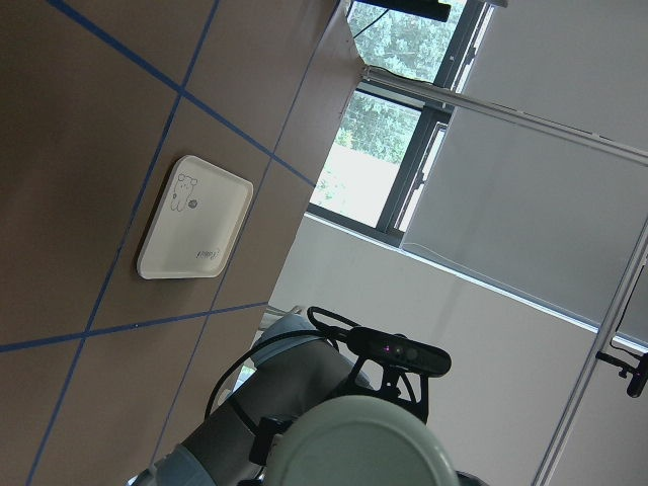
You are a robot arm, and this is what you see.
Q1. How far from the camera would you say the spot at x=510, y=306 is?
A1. 2.34 m

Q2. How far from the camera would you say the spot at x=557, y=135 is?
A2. 1.40 m

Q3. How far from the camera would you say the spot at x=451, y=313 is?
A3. 2.41 m

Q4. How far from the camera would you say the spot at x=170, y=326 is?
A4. 0.96 m

